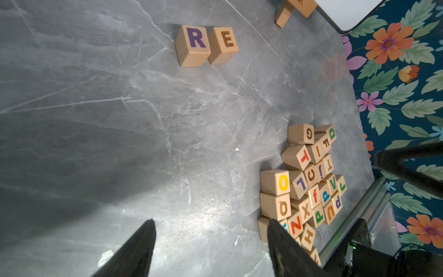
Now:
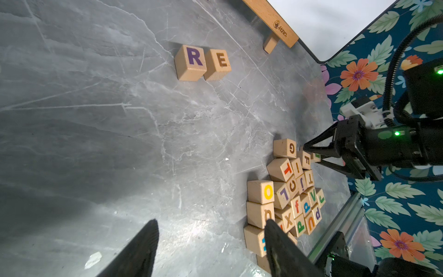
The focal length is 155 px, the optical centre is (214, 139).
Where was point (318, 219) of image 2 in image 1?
[338, 208]
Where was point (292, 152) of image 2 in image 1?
[309, 137]
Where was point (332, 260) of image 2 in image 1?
[353, 248]
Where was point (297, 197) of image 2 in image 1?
[316, 186]
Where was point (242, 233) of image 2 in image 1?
[256, 225]
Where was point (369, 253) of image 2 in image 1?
[393, 239]
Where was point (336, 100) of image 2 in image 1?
[359, 76]
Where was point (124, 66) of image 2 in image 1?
[121, 56]
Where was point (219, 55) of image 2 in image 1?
[224, 33]
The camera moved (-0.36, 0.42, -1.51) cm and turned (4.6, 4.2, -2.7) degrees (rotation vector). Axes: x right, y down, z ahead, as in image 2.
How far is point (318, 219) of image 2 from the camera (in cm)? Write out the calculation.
In image 1: (338, 208)
Lens distortion: small
Without the rotation = (338, 208) rotated by (-4.6, -4.2, 2.7) degrees = (321, 225)
Disparity in y = 225 - 219 = 6 px, too small to triangulate
Depth: about 30.5 cm
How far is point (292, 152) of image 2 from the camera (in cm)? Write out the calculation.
In image 1: (309, 137)
Lens distortion: small
Without the rotation = (309, 137) rotated by (-4.6, -4.2, 2.7) degrees = (294, 153)
Disparity in x = 294 - 292 = 2 px, too small to triangulate
Depth: about 28.4 cm
